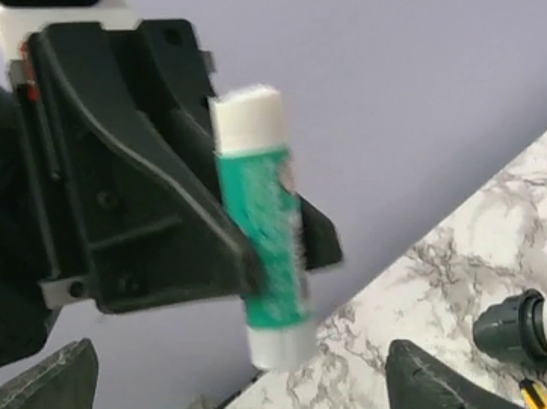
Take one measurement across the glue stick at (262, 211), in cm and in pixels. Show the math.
Actual span ≈ 7.3 cm
Edge pixels: (242, 90), (289, 368)
Span in the image = sqrt((289 - 242)^2 + (368 - 90)^2) = 282 px
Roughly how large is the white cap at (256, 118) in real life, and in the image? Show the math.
Actual span ≈ 1.8 cm
Edge pixels: (214, 125), (284, 114)
Span in the image = sqrt((284 - 214)^2 + (125 - 114)^2) = 71 px
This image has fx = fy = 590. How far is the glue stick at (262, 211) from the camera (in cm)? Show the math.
Distance from the camera = focal length * actual span / span in the image = 590 * 7.3 / 282 = 15.3 cm
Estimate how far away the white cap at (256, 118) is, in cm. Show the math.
Distance from the camera = focal length * actual span / span in the image = 590 * 1.8 / 71 = 15.0 cm
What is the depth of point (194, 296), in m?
0.172
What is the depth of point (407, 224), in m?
0.797
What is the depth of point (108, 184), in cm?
20.5
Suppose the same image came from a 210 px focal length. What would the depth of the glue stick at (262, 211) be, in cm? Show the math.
Distance from the camera = focal length * actual span / span in the image = 210 * 7.3 / 282 = 5.4 cm
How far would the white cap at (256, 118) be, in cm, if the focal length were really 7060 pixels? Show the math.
Distance from the camera = focal length * actual span / span in the image = 7060 * 1.8 / 71 = 179.0 cm
